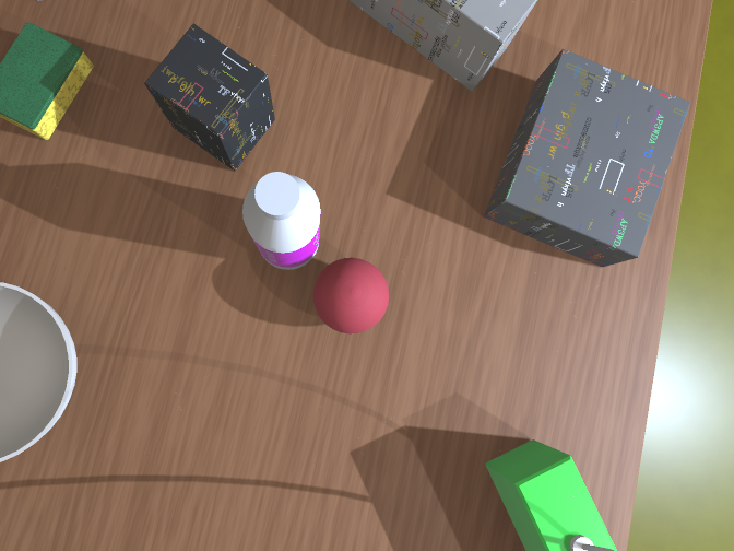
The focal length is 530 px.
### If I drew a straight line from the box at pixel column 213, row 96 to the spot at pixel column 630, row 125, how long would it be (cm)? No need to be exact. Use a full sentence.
The distance from the box at pixel column 213, row 96 to the spot at pixel column 630, row 125 is 36 centimetres.

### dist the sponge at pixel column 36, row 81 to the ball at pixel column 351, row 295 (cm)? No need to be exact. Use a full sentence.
Measured point to point, the sponge at pixel column 36, row 81 and the ball at pixel column 351, row 295 are 35 centimetres apart.

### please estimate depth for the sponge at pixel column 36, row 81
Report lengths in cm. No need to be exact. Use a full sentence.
The sponge at pixel column 36, row 81 sits 46 centimetres from the camera.

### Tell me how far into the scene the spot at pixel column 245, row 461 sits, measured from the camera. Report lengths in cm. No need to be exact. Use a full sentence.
The spot at pixel column 245, row 461 has a depth from the camera of 47 centimetres.

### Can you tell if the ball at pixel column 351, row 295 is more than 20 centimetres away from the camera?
Yes.

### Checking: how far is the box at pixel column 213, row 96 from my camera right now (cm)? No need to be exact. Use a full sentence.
The range from the camera to the box at pixel column 213, row 96 is 42 centimetres.

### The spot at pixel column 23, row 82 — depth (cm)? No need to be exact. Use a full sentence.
The range from the camera to the spot at pixel column 23, row 82 is 46 centimetres.

